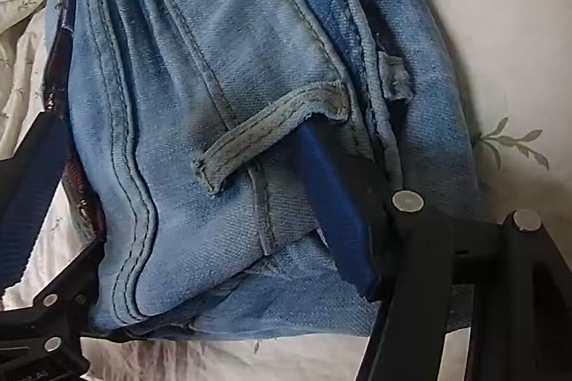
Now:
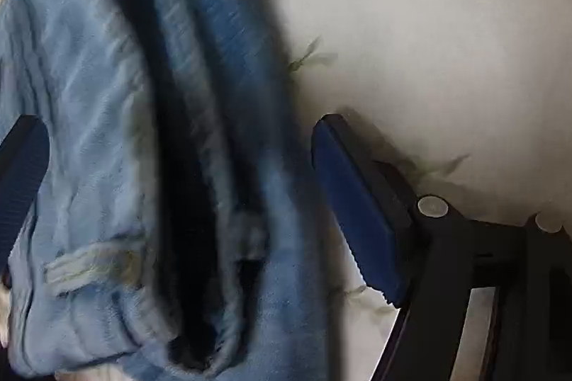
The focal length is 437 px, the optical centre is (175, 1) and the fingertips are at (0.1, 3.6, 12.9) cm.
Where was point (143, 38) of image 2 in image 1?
out of view
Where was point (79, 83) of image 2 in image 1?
out of view
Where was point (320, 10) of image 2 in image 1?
out of view
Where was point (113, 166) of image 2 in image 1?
[261, 34]
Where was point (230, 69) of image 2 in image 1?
out of view
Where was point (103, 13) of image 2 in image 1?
out of view
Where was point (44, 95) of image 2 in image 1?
out of view
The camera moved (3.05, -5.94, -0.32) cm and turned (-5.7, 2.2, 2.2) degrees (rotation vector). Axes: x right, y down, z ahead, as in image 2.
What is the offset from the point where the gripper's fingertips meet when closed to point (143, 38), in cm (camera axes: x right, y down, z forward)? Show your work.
Same point in image 1: out of view, so can't triangulate
Estimated depth ≈ 15.2 cm
Right of the camera = (x − centre x) × depth / focal length = (143 − 175) × 15.2 / 437 = -1.1 cm
Down from the camera = (y − centre y) × depth / focal length = (38 − 1) × 15.2 / 437 = 1.3 cm
Offset = (right, down, depth) − fingertips = (-1.1, 1.3, 15.2) − (0.1, 3.6, 12.9) = (-1.2, -2.3, 2.3) cm
Between the fingers? no
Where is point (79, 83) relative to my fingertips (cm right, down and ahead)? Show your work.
Same point in image 1: out of view, so can't triangulate
Estimated depth ≈ 15.5 cm
Right of the camera = (x − centre x) × depth / focal length = (79 − 175) × 15.5 / 437 = -3.4 cm
Down from the camera = (y − centre y) × depth / focal length = (83 − 1) × 15.5 / 437 = 2.9 cm
Offset = (right, down, depth) − fingertips = (-3.4, 2.9, 15.5) − (0.1, 3.6, 12.9) = (-3.5, -0.7, 2.6) cm
Between the fingers? no
